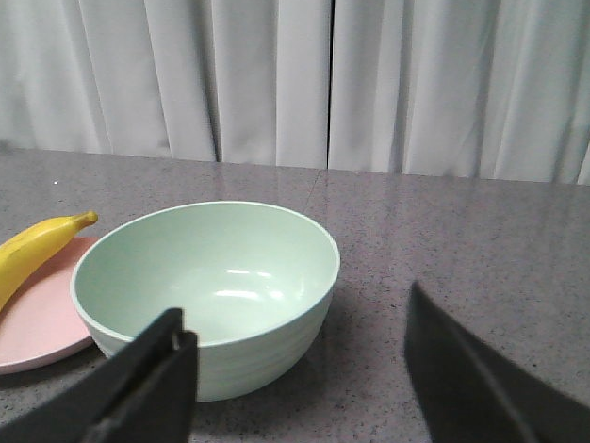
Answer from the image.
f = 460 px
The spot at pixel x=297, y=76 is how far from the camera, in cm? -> 72.2 centimeters.
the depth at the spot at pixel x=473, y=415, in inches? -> Maybe 3.1 inches.
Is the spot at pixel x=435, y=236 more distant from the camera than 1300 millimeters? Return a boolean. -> false
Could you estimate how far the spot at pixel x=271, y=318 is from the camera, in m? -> 0.414 meters from the camera.
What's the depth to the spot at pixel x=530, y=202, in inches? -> It's 26.2 inches away.
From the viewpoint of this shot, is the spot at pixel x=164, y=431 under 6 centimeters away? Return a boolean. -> false
